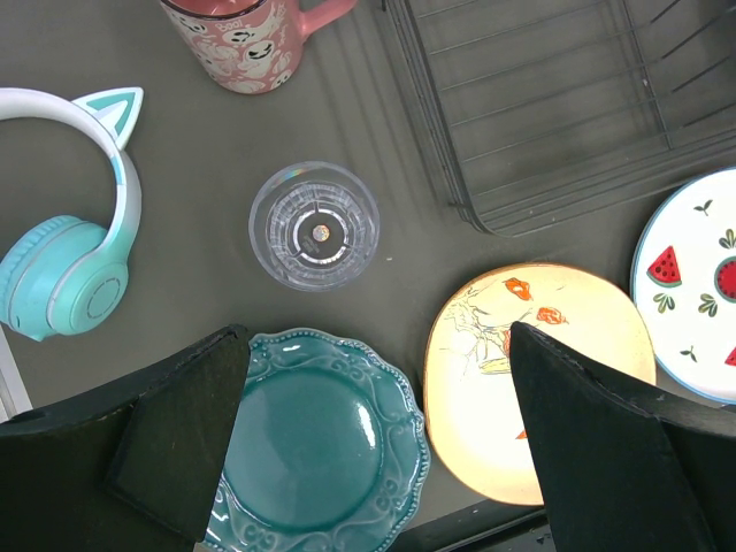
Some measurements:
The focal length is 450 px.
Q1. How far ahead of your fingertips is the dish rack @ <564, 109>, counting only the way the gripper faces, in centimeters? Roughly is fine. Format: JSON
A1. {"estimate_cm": 28}

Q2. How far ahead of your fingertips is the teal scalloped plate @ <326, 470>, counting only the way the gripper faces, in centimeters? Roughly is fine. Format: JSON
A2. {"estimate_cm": 3}

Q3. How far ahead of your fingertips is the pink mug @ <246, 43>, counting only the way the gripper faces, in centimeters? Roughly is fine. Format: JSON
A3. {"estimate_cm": 21}

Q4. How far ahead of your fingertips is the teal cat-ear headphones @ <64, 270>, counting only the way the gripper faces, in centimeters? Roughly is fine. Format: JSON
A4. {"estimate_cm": 11}

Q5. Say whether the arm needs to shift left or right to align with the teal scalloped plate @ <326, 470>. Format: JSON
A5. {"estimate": "left"}

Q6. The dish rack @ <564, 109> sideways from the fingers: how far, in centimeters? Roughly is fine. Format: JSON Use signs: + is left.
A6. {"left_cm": -16}

